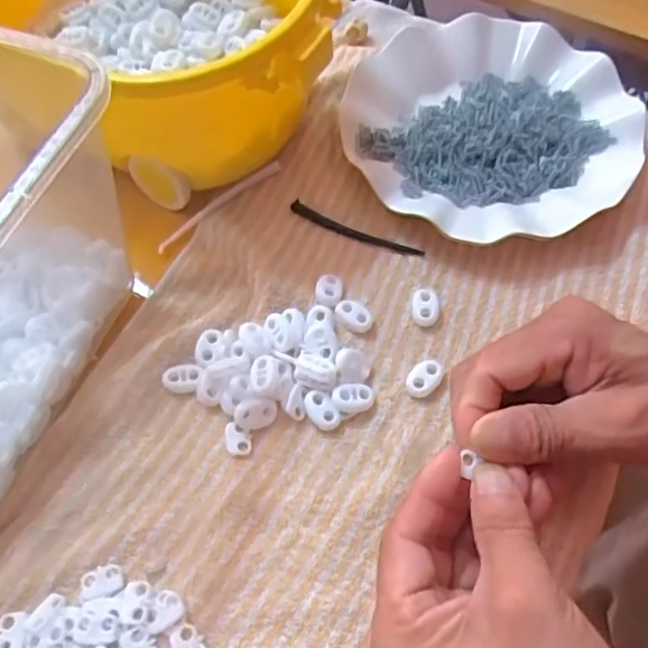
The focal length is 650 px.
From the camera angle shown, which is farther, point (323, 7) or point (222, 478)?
point (323, 7)

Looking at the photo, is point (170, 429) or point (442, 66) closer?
point (170, 429)

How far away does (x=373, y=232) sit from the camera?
389mm

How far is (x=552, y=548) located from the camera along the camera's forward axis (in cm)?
29.6

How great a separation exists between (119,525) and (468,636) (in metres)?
0.172

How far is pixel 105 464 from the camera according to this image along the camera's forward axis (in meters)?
0.325

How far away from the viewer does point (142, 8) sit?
0.425 meters

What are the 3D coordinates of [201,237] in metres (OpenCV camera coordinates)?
(-0.073, -0.052, 0.389)

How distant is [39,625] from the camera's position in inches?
11.09

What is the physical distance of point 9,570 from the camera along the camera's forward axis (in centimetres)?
29.7

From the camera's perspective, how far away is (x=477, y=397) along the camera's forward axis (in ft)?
0.897

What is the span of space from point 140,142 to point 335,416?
0.603 ft

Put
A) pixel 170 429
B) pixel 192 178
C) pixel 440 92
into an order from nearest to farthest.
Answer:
pixel 170 429 → pixel 192 178 → pixel 440 92

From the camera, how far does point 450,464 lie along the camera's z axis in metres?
0.265

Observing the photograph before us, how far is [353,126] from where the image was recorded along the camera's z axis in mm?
401

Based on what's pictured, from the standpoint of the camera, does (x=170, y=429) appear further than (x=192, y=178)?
No

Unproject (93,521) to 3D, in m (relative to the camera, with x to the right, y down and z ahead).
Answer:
(-0.110, 0.095, 0.310)

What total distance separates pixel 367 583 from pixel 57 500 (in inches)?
6.08

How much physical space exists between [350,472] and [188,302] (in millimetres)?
133

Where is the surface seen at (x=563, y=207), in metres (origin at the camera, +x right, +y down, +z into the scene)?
(0.141, -0.068, 0.380)

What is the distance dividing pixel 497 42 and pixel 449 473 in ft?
1.090

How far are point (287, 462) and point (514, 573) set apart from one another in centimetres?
13.2

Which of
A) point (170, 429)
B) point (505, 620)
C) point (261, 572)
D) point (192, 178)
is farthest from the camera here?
point (192, 178)
